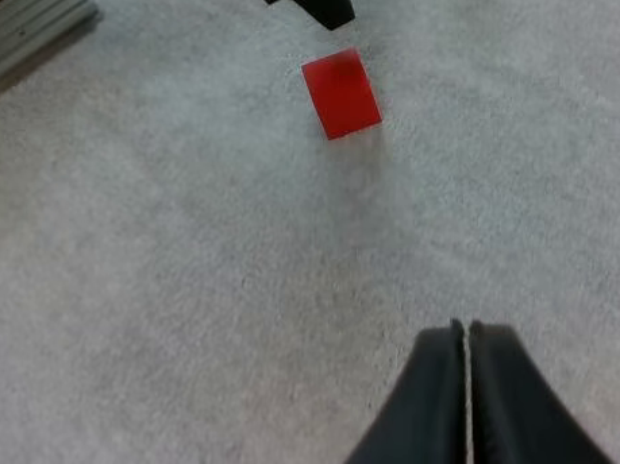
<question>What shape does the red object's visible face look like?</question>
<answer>roughly rectangular</answer>
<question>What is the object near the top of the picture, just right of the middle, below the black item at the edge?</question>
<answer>a red block</answer>
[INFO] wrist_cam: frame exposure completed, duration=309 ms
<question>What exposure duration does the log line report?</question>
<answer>309 ms</answer>
<question>Not the length, the width: how wide is the red cube at (342, 93), in cm? No need to be exact. Format: JSON</question>
<answer>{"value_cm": 4}</answer>
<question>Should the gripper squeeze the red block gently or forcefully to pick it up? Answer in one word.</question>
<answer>Gently</answer>
